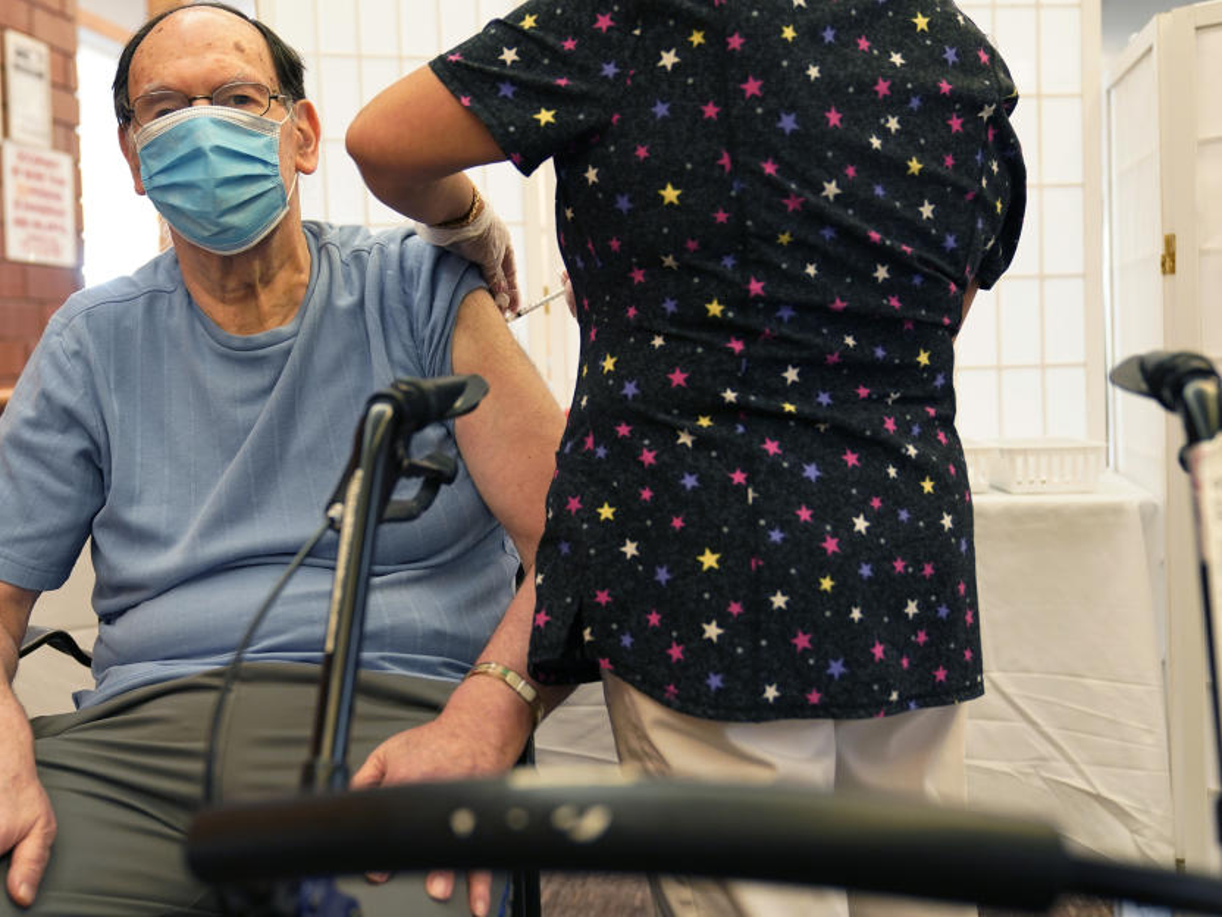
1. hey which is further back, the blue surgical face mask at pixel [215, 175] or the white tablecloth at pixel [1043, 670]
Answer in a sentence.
Between the blue surgical face mask at pixel [215, 175] and the white tablecloth at pixel [1043, 670], the more distant from the lens is the white tablecloth.
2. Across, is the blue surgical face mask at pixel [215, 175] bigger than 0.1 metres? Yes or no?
yes
